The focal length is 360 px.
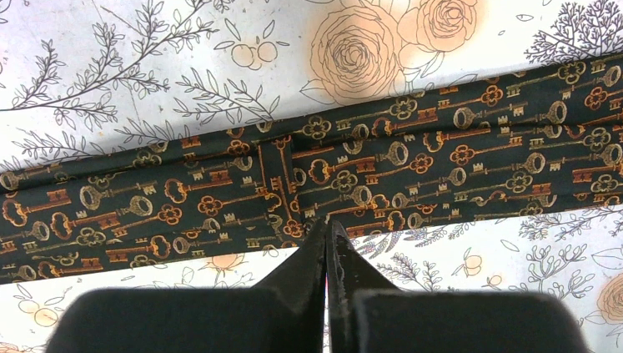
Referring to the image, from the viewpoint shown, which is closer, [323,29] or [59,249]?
[323,29]

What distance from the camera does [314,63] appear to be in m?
0.157

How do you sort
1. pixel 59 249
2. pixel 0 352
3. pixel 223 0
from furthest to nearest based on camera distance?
pixel 0 352 → pixel 59 249 → pixel 223 0

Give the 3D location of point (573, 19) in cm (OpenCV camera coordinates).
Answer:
(11.5, -6.9, 15.3)

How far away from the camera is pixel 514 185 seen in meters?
0.169

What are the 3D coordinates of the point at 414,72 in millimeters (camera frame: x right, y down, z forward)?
(46, -46, 159)

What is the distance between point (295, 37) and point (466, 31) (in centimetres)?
7.4

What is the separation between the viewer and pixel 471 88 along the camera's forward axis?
0.159m

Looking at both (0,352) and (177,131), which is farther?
(0,352)

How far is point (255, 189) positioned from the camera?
0.165 metres

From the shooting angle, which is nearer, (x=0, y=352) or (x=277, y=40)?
(x=277, y=40)

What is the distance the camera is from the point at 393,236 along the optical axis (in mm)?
187

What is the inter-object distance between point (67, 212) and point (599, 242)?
276 millimetres

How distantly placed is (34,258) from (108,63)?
0.334 feet

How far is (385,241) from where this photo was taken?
0.618 feet

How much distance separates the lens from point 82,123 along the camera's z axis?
0.535ft

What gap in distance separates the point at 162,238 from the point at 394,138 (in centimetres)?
11.9

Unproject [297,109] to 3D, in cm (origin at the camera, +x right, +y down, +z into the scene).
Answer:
(-0.6, -3.0, 16.4)

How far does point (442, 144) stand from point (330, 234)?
7.2 centimetres

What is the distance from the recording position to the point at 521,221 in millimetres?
187

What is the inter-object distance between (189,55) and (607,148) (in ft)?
0.645

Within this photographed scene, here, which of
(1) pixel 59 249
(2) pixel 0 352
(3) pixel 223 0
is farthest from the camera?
(2) pixel 0 352

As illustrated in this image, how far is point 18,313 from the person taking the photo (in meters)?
0.197
